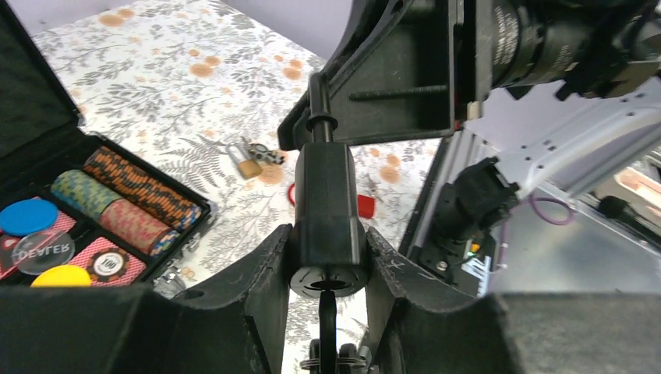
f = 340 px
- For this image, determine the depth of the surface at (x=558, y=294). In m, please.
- Close to 0.034 meters.
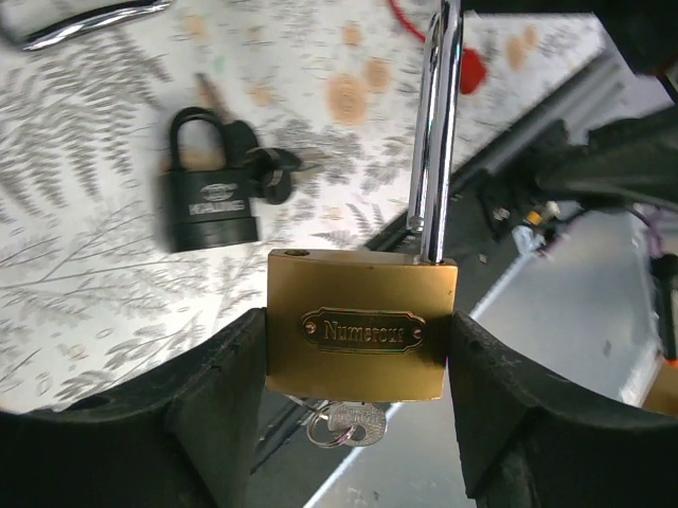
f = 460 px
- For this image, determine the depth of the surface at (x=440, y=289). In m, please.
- Close to 0.132 meters.
